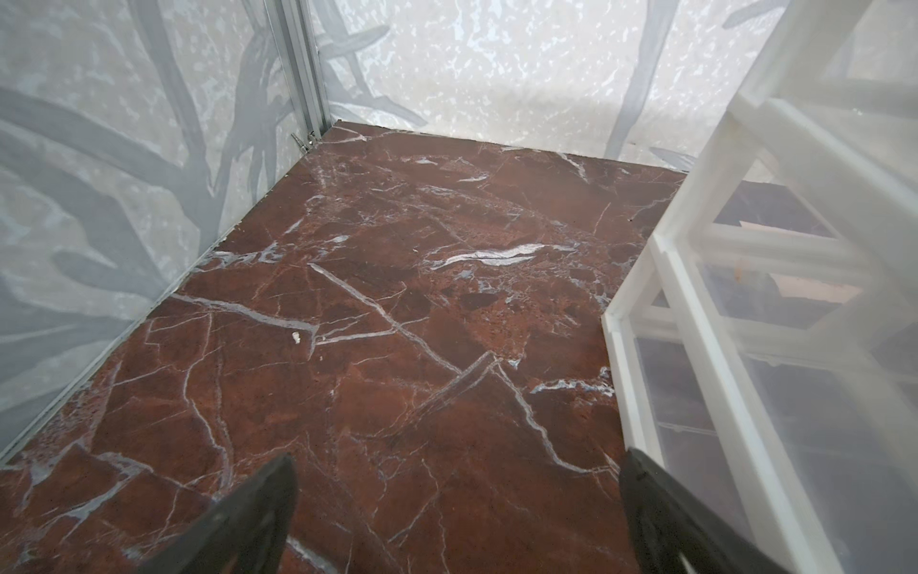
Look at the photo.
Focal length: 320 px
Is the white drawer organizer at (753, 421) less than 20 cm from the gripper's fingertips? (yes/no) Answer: yes
